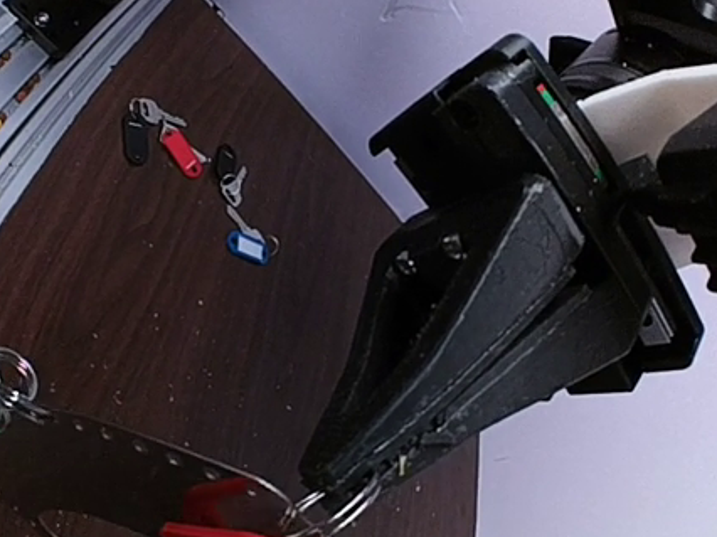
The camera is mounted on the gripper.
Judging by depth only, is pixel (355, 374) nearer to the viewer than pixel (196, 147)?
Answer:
Yes.
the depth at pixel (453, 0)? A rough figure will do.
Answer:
0.63 metres.
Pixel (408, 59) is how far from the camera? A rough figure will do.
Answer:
0.69 metres.
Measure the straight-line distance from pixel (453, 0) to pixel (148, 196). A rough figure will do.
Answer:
0.43 metres.
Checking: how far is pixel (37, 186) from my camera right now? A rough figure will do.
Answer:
0.34 metres.
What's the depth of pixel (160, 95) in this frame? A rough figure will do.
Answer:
0.47 metres.
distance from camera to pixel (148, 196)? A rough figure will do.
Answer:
0.43 metres.
